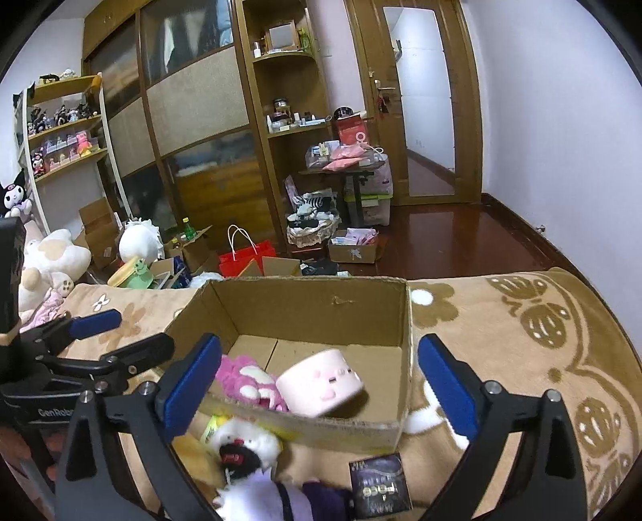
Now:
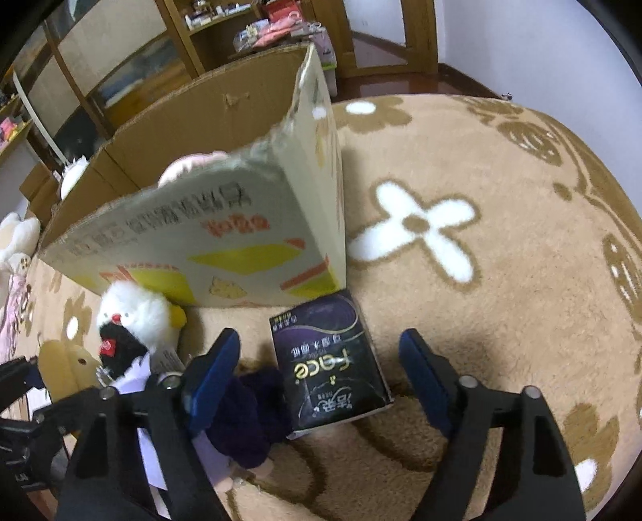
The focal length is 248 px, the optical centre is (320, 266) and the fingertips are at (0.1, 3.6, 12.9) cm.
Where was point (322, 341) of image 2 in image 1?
[380, 478]
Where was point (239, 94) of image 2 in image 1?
[345, 300]
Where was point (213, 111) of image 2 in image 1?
[321, 301]
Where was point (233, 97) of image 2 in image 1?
[340, 300]
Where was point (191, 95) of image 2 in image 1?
[307, 284]
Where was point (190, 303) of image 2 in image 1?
[289, 440]
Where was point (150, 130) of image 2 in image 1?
[263, 292]
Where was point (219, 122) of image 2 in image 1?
[324, 311]
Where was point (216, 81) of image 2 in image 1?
[330, 284]
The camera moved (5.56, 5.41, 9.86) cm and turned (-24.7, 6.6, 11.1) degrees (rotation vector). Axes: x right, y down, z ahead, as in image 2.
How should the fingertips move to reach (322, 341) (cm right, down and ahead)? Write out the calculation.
Match in image 1: (380, 478)
Lens distortion: too large to triangulate
Depth by eye ≈ 11.3 cm
Right of the camera = (x − centre x) × depth ÷ focal length = (322 − 320) × 11.3 ÷ 248 = 0.1 cm
Down from the camera = (y − centre y) × depth ÷ focal length = (341 − 266) × 11.3 ÷ 248 = 3.4 cm
Offset = (right, down, depth) − fingertips = (0.1, 3.4, 11.3) − (0.1, 3.6, 12.9) = (0.0, -0.2, -1.6) cm
Would closing now pinch that exact spot? yes
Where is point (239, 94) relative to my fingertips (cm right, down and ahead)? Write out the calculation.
Match in image 1: (345, 300)
Lens distortion: too large to triangulate
Depth by eye ≈ 15.2 cm
Right of the camera ≈ -6.3 cm
Down from the camera ≈ -13.4 cm
Offset = (right, down, depth) − fingertips = (-6.3, -13.4, 15.2) − (0.1, 3.6, 12.9) = (-6.4, -17.0, 2.3) cm
Would closing now pinch that exact spot? no
